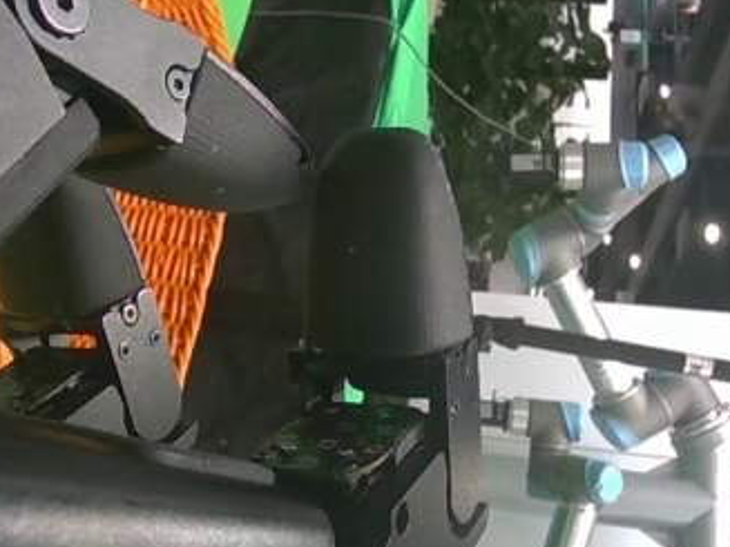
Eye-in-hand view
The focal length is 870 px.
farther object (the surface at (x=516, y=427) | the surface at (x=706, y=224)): the surface at (x=706, y=224)
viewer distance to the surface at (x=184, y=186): 6 inches
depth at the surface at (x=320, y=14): 46 inches
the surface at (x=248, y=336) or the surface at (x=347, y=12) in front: the surface at (x=248, y=336)
